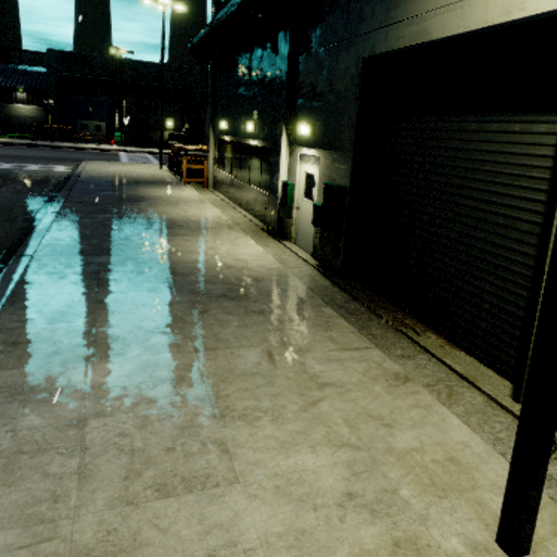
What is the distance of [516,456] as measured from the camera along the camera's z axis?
342 cm

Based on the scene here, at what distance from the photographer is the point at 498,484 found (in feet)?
14.0

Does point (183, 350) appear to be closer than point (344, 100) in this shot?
Yes

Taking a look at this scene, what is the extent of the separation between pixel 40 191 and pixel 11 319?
14.9 metres

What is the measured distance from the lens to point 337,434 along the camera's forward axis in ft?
16.0

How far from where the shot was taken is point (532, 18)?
511 centimetres

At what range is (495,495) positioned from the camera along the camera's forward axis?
4.15m

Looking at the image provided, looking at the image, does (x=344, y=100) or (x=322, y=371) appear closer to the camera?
(x=322, y=371)

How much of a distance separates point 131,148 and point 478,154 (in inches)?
1967

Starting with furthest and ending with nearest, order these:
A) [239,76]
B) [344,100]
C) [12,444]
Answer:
[239,76] > [344,100] > [12,444]

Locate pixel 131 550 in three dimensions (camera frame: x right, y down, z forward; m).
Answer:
(-0.99, 1.85, 3.54)

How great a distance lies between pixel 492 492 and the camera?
4.19 metres

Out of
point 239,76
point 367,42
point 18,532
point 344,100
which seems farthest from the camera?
point 239,76

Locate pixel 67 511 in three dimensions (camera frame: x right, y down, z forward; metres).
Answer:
(-1.55, 1.71, 3.85)

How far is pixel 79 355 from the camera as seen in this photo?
6198mm

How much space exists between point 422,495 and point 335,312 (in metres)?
4.59

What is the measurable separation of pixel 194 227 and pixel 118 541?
1107 centimetres

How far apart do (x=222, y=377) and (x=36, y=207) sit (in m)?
13.6

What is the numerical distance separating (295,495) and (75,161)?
34797 millimetres

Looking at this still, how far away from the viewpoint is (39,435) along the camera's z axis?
184 inches

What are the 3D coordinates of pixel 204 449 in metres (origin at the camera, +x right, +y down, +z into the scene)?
(-0.65, 1.54, 4.59)

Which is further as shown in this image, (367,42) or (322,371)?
(367,42)

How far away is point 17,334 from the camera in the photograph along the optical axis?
21.9 feet
